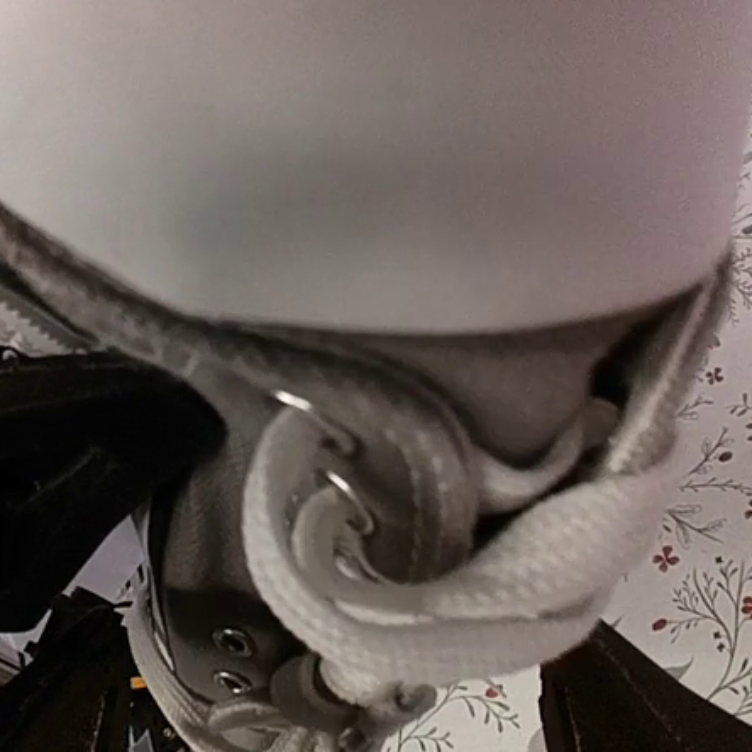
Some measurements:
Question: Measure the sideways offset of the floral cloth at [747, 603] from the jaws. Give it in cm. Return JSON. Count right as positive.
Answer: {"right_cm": 19.8}

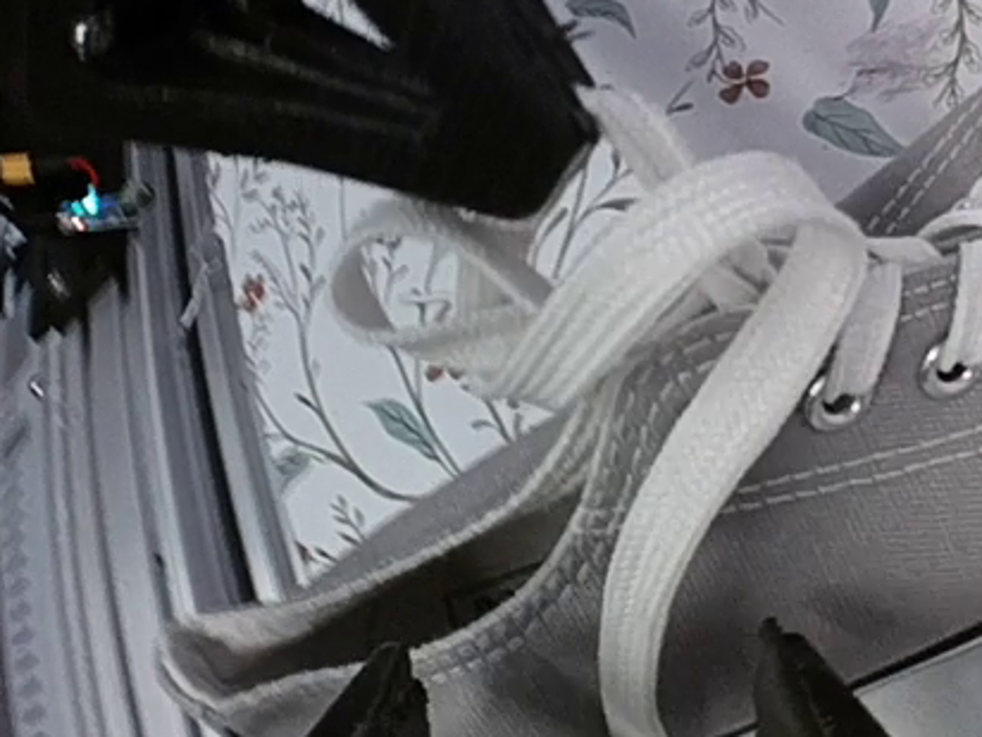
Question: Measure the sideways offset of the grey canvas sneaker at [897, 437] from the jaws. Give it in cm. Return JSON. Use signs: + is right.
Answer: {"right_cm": 4.0}

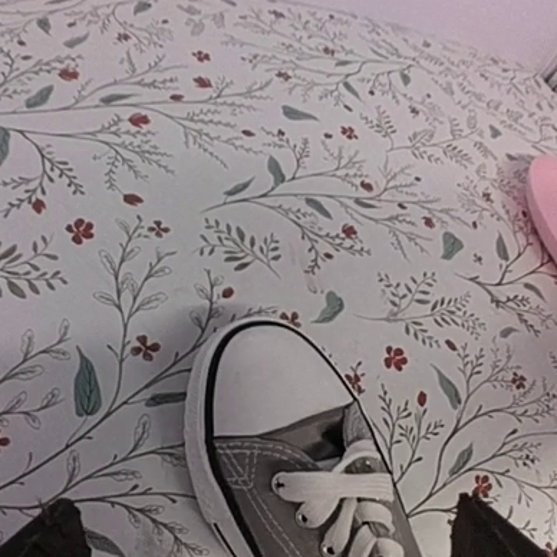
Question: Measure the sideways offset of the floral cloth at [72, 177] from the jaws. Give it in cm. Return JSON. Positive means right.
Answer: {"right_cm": -12.0}

